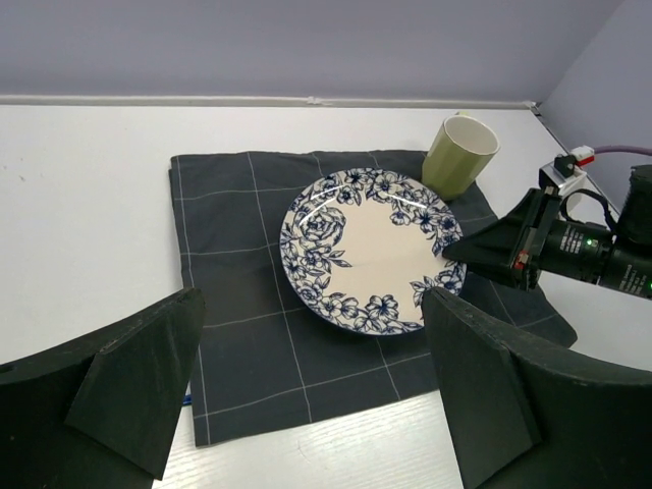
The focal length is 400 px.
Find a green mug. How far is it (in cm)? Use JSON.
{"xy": [465, 145], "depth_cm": 57.1}
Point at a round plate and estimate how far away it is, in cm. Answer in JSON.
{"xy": [365, 233], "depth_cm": 49.4}
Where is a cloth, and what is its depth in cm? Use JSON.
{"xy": [277, 369], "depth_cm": 40.7}
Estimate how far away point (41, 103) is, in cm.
55.1
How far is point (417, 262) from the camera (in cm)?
47.6
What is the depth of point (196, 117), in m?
0.597
